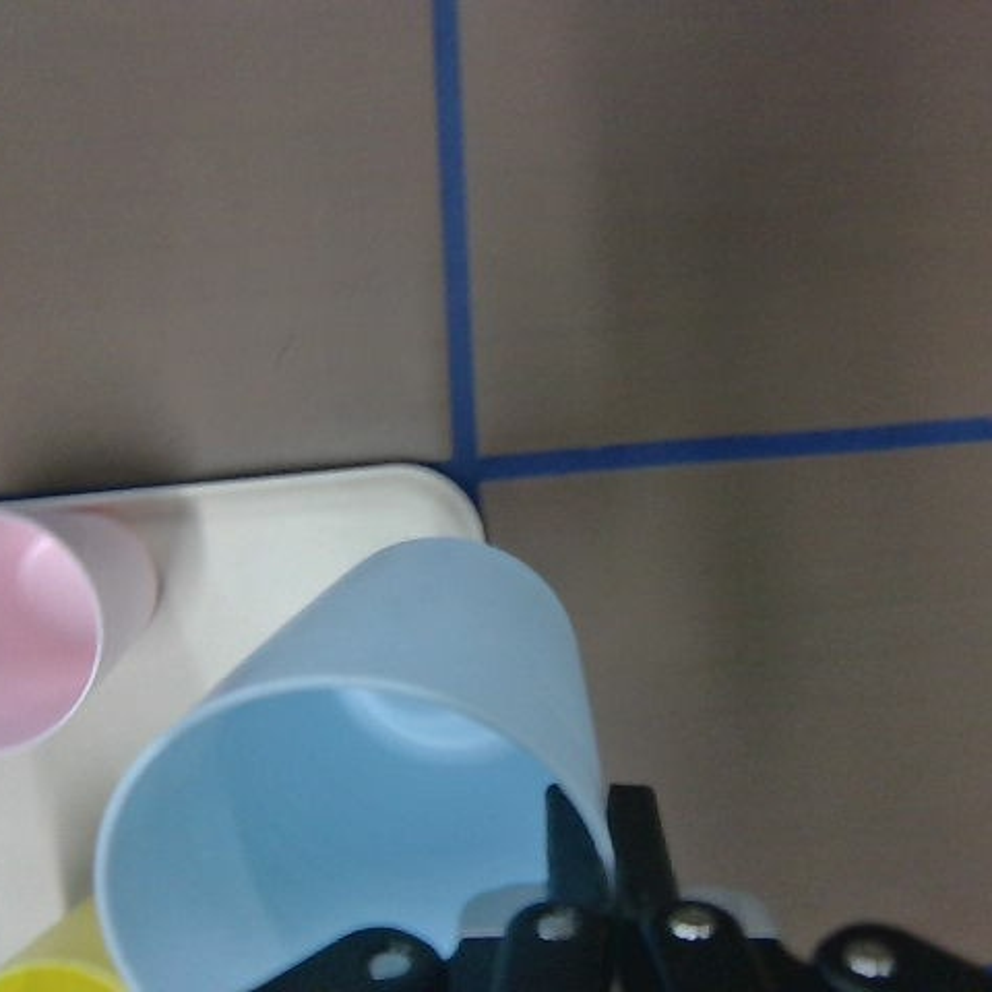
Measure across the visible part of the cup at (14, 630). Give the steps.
Physical span ≈ 8.2 cm
Edges: (14, 513), (14, 747)
Span in pixels = 747 - 513 = 234 px
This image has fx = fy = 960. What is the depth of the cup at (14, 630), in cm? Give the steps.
Depth = focal length * physical span / span in pixels = 960 * 8.2 / 234 = 33.6 cm
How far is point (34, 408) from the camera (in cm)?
36.4
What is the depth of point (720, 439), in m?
0.376
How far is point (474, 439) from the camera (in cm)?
37.2
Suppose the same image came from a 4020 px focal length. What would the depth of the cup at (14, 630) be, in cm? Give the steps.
Depth = focal length * physical span / span in pixels = 4020 * 8.2 / 234 = 140.9 cm
